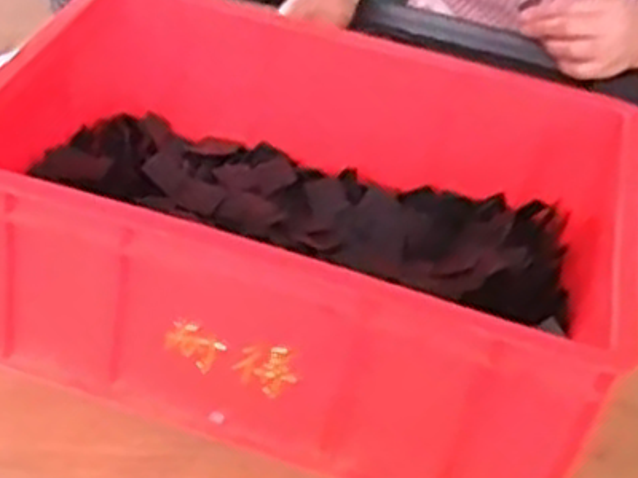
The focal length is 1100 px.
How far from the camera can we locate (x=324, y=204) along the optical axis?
797 millimetres

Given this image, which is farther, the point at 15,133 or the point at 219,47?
the point at 219,47

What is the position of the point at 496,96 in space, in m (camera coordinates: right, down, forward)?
(0.123, -0.100, 0.802)

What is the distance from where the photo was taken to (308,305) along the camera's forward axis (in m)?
0.589

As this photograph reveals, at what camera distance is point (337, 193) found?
80.8 centimetres

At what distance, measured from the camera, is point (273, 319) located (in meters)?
0.601

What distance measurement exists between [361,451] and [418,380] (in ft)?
0.222

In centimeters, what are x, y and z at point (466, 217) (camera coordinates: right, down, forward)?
(10.4, -1.5, 81.7)

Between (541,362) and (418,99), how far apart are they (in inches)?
12.05

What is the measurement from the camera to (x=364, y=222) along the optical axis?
79.8 cm

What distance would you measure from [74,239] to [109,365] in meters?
0.087

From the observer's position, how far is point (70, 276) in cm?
62.1

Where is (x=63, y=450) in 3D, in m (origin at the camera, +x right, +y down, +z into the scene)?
(-0.149, 0.123, 0.620)

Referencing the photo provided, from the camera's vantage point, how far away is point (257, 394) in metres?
0.631

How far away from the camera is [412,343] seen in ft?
1.918

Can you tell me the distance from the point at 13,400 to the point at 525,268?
345 mm

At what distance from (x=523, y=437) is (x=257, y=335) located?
15.1 centimetres

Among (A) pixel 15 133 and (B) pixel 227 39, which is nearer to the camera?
(A) pixel 15 133

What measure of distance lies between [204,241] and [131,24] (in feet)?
0.911

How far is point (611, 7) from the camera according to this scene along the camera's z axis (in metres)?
1.051
